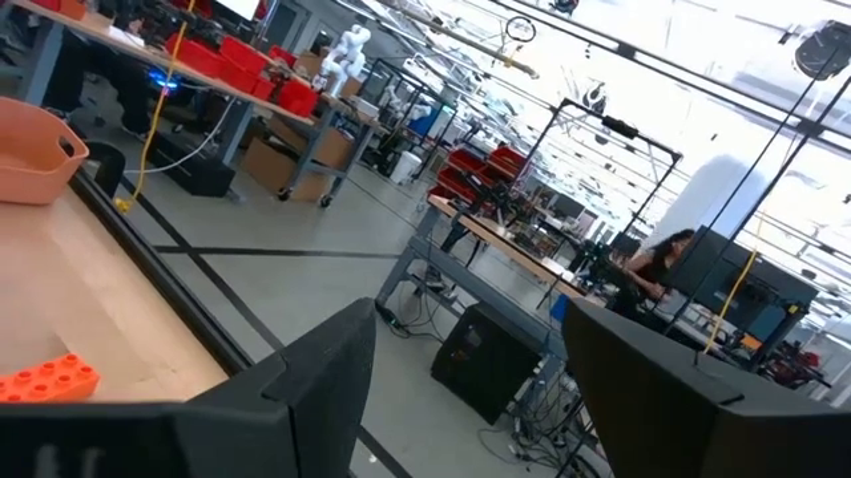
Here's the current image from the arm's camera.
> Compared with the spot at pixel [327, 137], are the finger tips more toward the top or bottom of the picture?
The finger tips are nearer the bottom of the picture than the spot at pixel [327, 137].
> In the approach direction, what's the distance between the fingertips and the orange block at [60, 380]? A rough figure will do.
Roughly 16 centimeters.
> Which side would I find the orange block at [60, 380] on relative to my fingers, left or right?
Left, as far as I can tell.
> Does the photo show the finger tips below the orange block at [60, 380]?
No.
